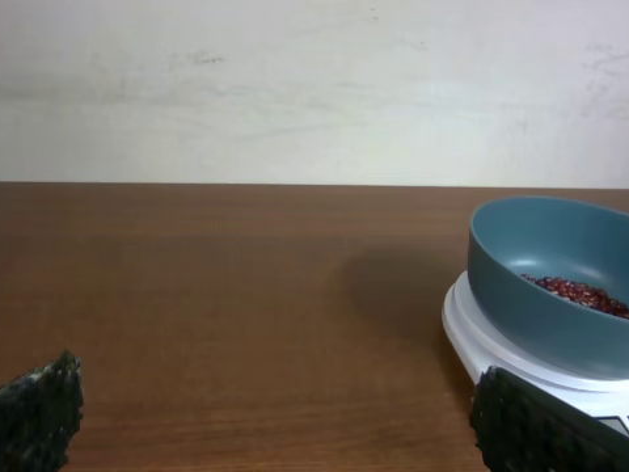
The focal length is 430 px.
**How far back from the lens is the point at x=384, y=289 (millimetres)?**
424 mm

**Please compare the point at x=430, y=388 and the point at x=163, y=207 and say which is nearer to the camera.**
the point at x=430, y=388

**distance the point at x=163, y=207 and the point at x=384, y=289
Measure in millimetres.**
302 mm

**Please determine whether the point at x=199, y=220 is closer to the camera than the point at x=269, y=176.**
yes

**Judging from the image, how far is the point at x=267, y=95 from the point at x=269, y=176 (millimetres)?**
116 mm

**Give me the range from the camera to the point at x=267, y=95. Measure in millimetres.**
565 mm

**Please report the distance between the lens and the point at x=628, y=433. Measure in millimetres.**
278 mm

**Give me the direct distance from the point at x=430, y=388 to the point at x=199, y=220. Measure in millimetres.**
327 mm

